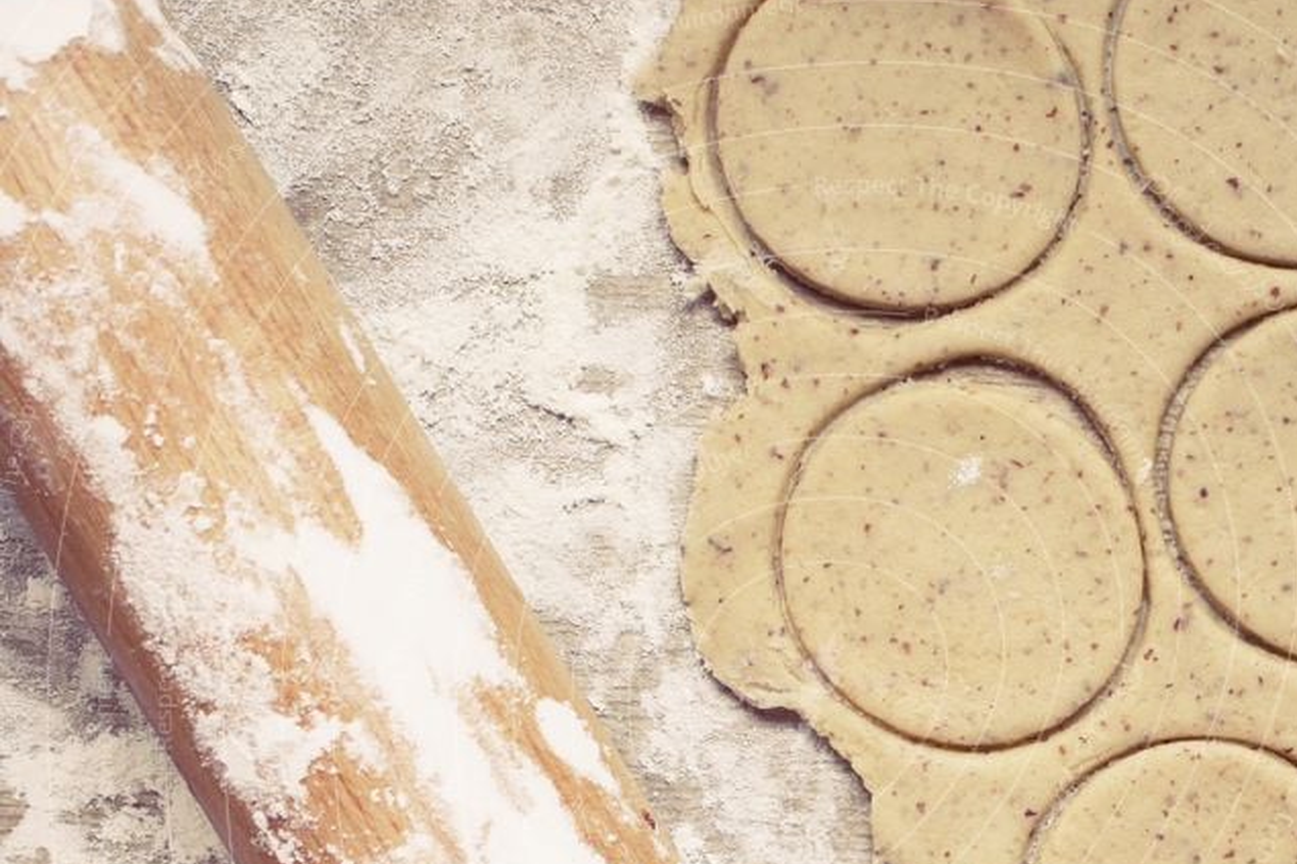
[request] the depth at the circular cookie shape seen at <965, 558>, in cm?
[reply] 46.6
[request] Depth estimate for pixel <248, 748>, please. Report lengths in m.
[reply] 0.421
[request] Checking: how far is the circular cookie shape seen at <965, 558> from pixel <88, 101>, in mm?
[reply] 178
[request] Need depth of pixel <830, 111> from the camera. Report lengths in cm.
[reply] 47.0
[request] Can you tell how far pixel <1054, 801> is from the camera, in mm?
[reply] 468
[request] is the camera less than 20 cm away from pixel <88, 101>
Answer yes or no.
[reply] no
